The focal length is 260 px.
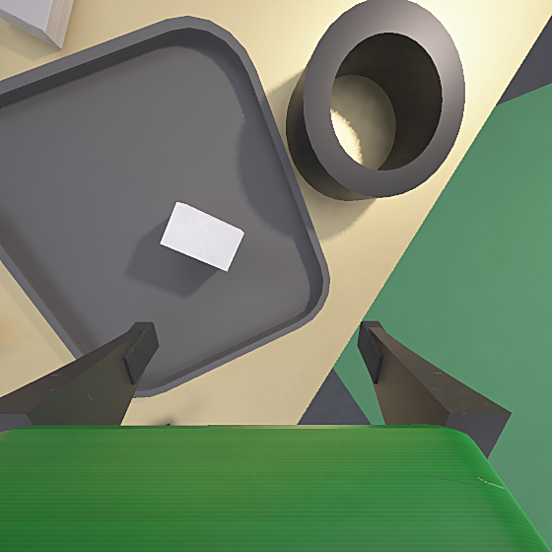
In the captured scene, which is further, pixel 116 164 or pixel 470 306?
pixel 470 306

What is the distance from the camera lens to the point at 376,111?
20.6 cm

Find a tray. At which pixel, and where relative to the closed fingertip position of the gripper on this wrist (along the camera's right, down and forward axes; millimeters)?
[123, 182], offset (-99, -95, 55)

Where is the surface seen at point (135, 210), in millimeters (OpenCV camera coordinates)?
(-103, -48, 189)

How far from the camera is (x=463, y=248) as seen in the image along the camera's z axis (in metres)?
0.567

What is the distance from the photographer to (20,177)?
172 millimetres

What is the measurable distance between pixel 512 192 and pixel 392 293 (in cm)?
32.3

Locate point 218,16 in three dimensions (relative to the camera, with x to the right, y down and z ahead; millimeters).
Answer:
(-39, -175, 173)

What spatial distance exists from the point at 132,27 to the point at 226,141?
0.087 meters

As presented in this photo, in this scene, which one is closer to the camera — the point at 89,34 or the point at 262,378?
the point at 89,34

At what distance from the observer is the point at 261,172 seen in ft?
0.650

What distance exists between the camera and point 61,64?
154mm

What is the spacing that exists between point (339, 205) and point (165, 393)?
225 mm

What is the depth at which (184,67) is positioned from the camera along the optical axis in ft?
0.571

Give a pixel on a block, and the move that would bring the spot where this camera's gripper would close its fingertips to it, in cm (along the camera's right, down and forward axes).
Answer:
(201,237), offset (-3.9, -5.4, 3.9)

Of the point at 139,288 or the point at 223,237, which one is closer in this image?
the point at 223,237

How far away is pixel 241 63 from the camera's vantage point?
0.172m

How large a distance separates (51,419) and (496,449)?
1.718 ft

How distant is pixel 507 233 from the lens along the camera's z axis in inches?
19.60
